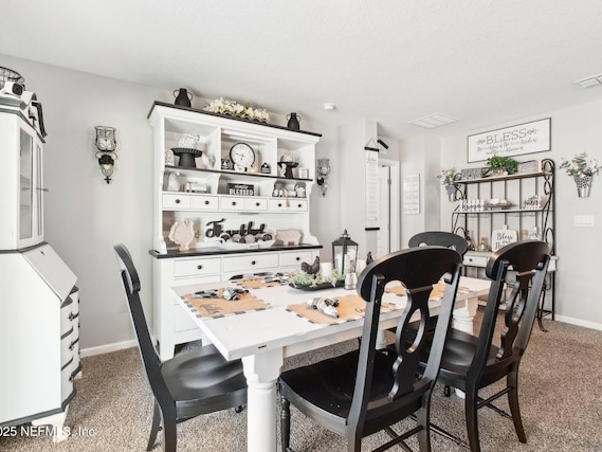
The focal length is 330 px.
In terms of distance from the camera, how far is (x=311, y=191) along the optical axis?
413cm

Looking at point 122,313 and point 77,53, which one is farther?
point 122,313

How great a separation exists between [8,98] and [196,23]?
3.66 ft

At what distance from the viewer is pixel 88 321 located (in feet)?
9.57

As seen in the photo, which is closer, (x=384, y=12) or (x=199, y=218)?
(x=384, y=12)

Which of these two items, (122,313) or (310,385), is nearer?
(310,385)

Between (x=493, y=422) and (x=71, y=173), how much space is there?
138 inches

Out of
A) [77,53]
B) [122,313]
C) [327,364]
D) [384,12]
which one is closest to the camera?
[327,364]

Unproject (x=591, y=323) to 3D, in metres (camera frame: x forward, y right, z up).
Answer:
(3.37, 3.09, -1.03)

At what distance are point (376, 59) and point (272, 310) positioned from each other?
2.11 meters

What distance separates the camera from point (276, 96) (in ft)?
11.0

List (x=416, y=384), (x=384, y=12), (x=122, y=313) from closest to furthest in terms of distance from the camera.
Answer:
(x=416, y=384)
(x=384, y=12)
(x=122, y=313)

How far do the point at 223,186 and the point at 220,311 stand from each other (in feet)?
7.26

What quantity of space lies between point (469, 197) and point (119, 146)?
4.30m

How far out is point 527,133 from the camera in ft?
12.8

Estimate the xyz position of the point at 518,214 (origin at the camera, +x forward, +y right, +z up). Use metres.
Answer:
(4.05, 2.75, 0.15)

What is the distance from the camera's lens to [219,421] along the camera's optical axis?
188 centimetres

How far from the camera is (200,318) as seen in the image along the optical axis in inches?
54.7

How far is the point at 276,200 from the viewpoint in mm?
3543

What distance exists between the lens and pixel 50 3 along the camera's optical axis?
6.57ft

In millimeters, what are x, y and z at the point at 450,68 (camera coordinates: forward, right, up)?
(2673, 1233, 1301)

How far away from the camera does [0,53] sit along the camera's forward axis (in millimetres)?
2582

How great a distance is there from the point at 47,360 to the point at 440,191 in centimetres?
472
